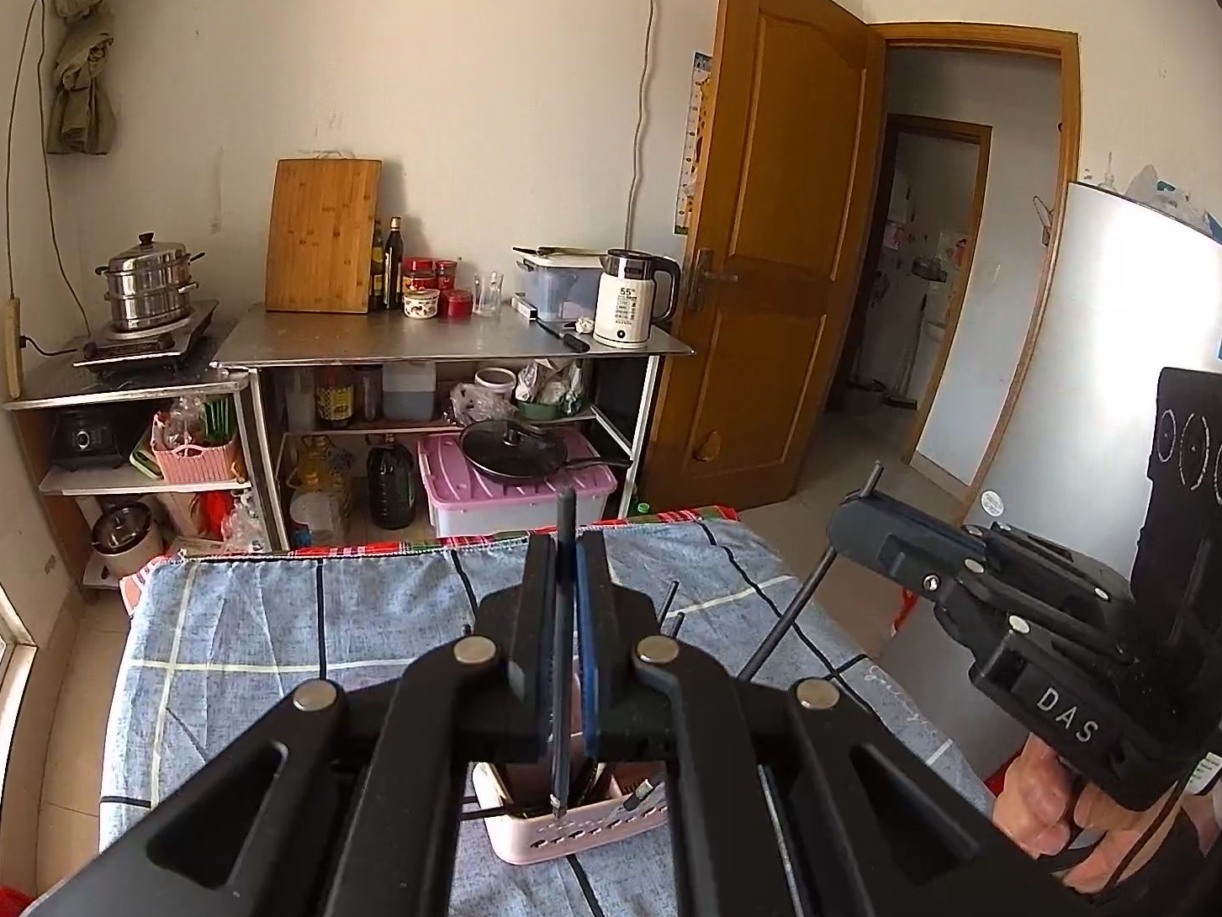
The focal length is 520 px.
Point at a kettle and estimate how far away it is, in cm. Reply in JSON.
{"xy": [622, 319], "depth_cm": 129.0}
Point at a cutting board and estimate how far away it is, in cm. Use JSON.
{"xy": [319, 246], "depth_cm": 128.4}
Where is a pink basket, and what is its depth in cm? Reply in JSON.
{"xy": [188, 463], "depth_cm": 98.7}
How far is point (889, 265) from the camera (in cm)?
300.8
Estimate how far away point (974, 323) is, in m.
2.089
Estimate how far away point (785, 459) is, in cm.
195.6
